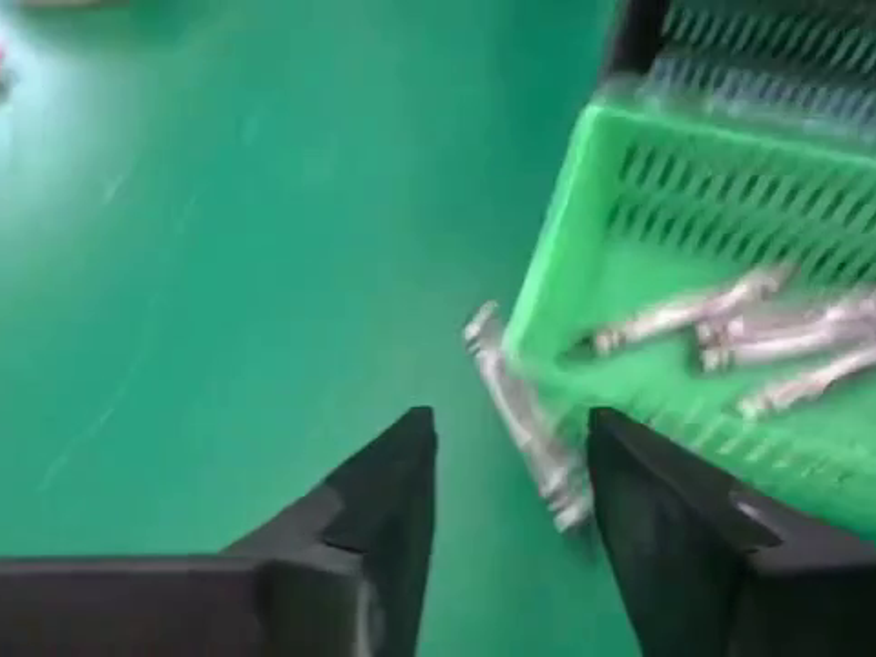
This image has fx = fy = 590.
Operator: is it lined up with the green basket near (699,194) within 4 centimeters or not
Robot: nope
Operator: What's the forward offset of the green basket near (699,194) from the fingertips along the tool axis in centimetres?
Robot: 12.1 centimeters
